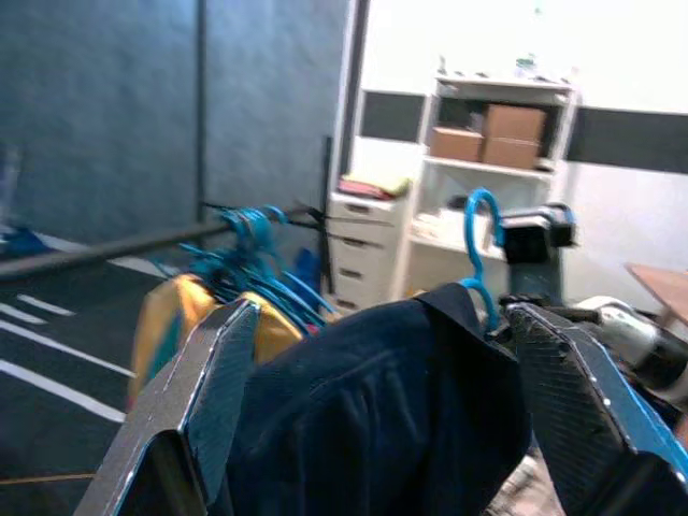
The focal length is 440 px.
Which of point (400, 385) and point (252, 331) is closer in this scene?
point (252, 331)

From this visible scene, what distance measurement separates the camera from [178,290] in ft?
1.81

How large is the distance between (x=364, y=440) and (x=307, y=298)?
1.245 ft

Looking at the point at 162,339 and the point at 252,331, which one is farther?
the point at 162,339

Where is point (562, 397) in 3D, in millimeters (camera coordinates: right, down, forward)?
(41, 27, 83)

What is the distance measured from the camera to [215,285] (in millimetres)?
564

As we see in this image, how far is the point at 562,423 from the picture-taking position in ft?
0.27

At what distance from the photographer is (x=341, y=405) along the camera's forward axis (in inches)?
8.25

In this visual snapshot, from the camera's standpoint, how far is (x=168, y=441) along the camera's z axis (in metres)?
0.07

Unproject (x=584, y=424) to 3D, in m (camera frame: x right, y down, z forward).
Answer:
(0.041, 0.029, 0.075)

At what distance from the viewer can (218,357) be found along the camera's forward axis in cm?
8.2

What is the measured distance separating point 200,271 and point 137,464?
1.762ft

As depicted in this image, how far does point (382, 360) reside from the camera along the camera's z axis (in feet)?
0.77

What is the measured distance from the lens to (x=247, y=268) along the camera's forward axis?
0.56m

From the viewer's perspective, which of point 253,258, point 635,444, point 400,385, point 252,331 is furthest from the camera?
point 253,258

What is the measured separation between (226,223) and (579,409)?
51.0 cm

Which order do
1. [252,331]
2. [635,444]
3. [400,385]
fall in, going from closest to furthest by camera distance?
[635,444]
[252,331]
[400,385]

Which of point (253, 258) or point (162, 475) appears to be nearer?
point (162, 475)

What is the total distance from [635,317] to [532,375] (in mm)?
386

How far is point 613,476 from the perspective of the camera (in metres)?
0.07

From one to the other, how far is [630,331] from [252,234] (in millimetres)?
422

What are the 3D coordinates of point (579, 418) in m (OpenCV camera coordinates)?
(0.041, 0.029, 0.077)
